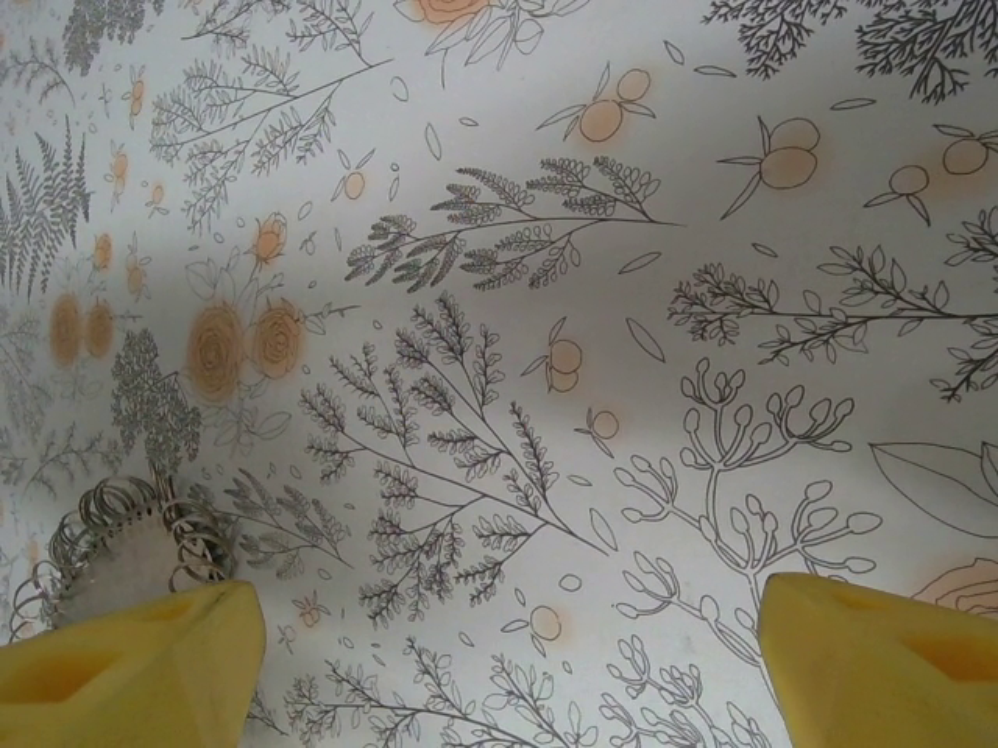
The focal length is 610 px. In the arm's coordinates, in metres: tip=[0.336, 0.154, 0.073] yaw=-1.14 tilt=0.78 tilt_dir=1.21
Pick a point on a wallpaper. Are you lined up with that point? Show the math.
Wallpaper: pixel (549, 323)
Spot straight below the gripper: (654, 540)
Gap right in the picture: about -0.026 m
Gap up in the picture: about 0.054 m
Picture right, in the arm's axes = (cos(yaw), sin(yaw)) = (cos(-1.14), sin(-1.14)) = (0.418, -0.909)
Picture up, in the arm's axes = (-sin(yaw), cos(yaw)) = (0.909, 0.418)
Move = gap right * picture right + gap up * picture up = -0.026 * (0.418, -0.909) + 0.054 * (0.909, 0.418) = (0.038, 0.046) m
Target = tip + move = (0.336, 0.154) + (0.038, 0.046) = (0.374, 0.200) m
Distance to move = sqrt(0.038^2 + 0.046^2) = 0.060 m
Lined up (within 0.02 m)? 0.060 >= 0.02, so no
